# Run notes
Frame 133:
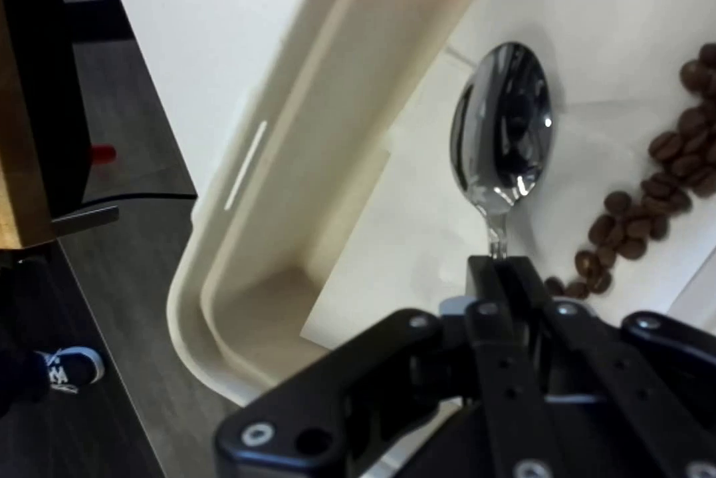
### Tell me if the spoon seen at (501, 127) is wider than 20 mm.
yes

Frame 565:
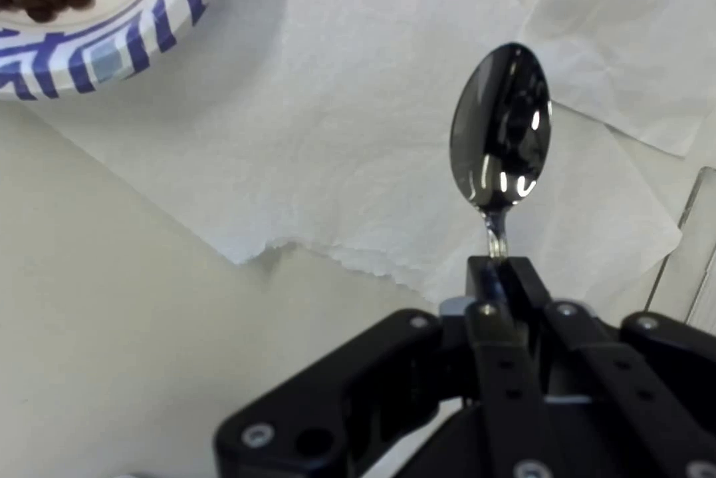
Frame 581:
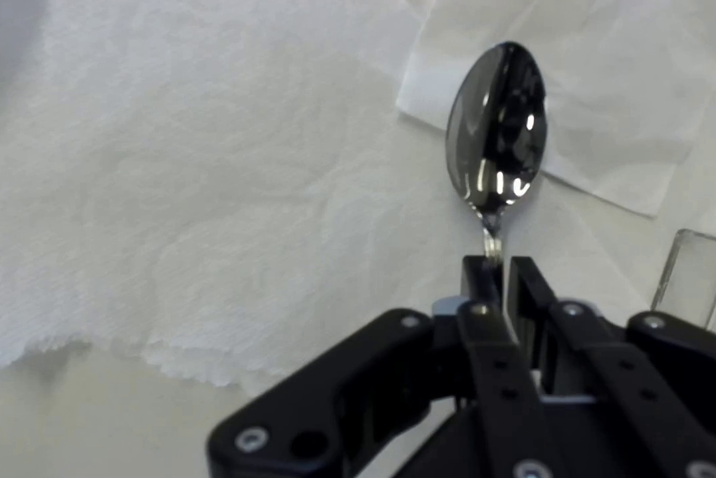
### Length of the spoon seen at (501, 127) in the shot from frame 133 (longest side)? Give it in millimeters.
59 mm

